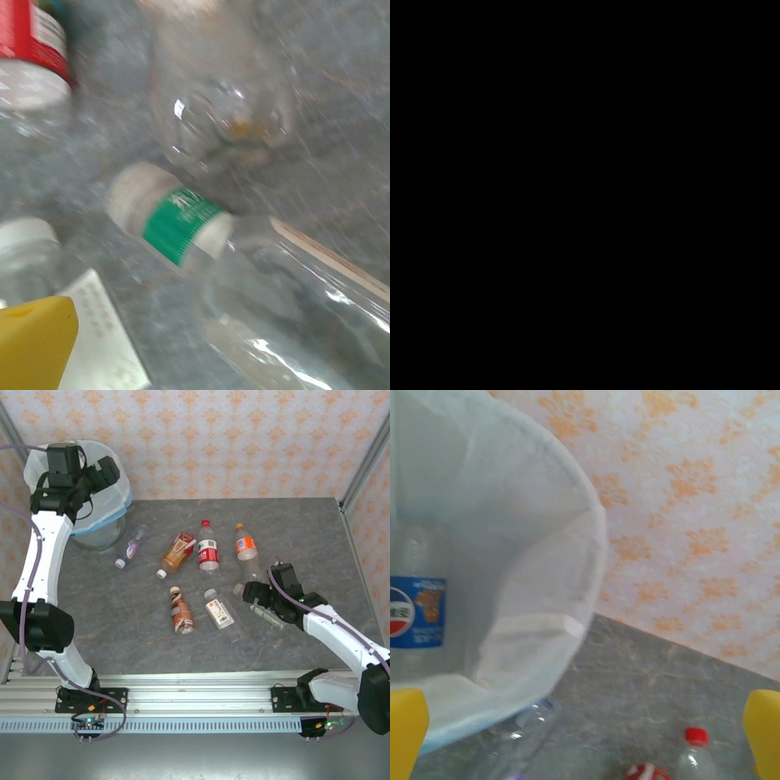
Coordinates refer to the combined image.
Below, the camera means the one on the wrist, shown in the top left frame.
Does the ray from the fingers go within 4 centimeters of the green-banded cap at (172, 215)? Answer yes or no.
yes
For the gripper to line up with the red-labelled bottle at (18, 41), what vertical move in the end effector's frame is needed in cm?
up by 7.2 centimeters
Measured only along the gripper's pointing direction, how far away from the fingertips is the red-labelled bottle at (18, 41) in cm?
14.9 centimeters
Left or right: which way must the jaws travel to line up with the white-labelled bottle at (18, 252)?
left
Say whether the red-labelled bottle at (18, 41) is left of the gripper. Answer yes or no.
yes
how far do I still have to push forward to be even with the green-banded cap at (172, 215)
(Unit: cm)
6.3 centimeters
